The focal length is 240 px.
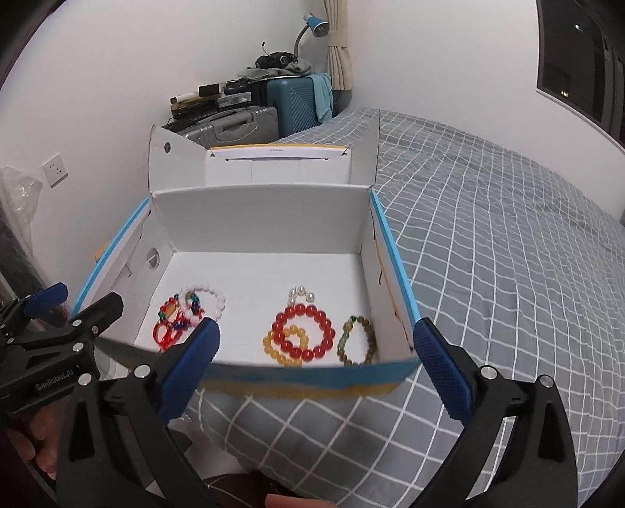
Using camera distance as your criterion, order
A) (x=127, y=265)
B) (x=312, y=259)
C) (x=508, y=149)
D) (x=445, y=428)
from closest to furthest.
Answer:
(x=445, y=428) → (x=127, y=265) → (x=312, y=259) → (x=508, y=149)

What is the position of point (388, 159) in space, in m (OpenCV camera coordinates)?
(0.230, -0.315, 0.734)

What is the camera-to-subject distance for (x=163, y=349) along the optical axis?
0.245 meters

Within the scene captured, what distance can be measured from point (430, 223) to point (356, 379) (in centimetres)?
38.4

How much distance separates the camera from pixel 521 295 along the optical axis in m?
0.308

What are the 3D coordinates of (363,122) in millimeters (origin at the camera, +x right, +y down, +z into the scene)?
(198, -597, 962)

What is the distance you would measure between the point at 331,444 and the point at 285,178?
1.650 ft

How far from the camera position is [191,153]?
0.424m

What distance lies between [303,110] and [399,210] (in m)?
0.761

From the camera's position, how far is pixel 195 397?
0.219 m

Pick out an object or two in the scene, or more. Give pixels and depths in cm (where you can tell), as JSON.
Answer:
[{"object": "grey checked bedspread", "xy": [488, 274], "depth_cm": 35.0}, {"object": "brown-green bracelet", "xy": [359, 340]}, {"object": "red bead bracelet", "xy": [305, 332]}]

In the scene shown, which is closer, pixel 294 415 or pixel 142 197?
pixel 294 415

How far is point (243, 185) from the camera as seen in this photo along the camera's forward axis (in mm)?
304

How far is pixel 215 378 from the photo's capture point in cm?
17.5

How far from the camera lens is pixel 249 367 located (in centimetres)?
14.4

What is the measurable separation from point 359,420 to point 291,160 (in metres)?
0.506

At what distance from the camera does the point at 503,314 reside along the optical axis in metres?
0.289

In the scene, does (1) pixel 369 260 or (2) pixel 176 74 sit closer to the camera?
(1) pixel 369 260
